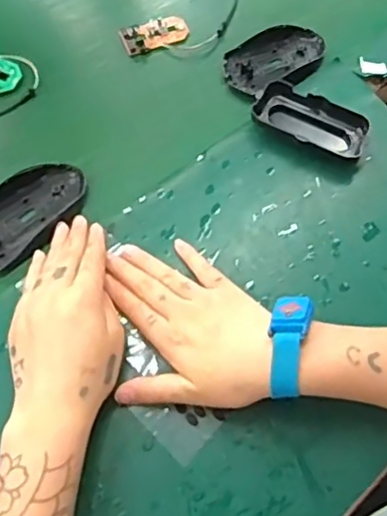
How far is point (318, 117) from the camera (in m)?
0.552
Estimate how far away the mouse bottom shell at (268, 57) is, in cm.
62.1
